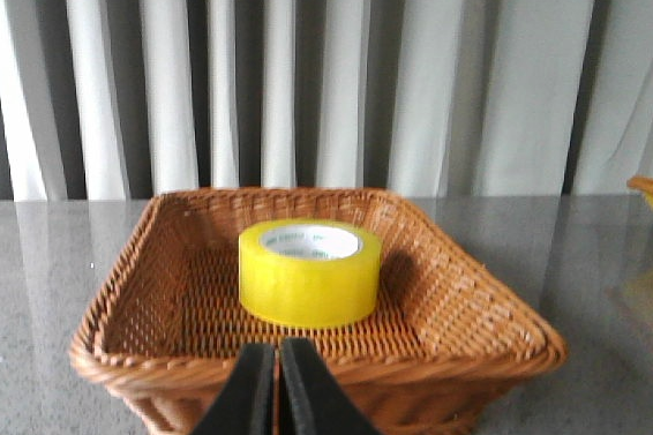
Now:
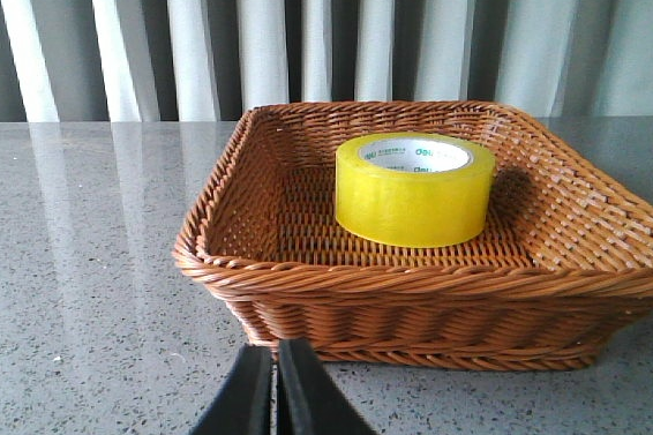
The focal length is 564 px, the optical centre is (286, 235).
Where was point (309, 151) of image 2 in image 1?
[216, 234]
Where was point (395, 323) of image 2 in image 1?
hidden
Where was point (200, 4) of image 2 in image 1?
[109, 88]
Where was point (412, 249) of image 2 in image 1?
[311, 330]
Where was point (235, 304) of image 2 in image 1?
[133, 400]
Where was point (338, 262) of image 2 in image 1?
[240, 346]
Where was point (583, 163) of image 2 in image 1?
[455, 250]
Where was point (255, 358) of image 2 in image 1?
on the gripper
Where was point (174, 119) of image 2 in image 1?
[82, 197]
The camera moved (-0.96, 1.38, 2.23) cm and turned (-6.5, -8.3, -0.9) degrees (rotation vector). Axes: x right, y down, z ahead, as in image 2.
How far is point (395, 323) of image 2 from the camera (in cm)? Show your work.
Match in image 1: hidden, so can't triangulate
Estimated depth: about 27.0 cm
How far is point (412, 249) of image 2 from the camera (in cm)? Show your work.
Match in image 1: (311, 330)
Lens distortion: small
Without the rotation = (311, 330) rotated by (6.5, 8.3, 0.9) degrees = (392, 267)
Disparity in x = 392 - 412 = -20 px
Pixels from centre = 392 - 286 = 106 px
Depth = (focal length * move right - pixels from centre * move ahead) / disparity = (564 * (-0.96) - 106 * 2.23) / (-20) = (-541.44 - 236.38) / (-20) = -777.82 / (-20) = 38.9 cm
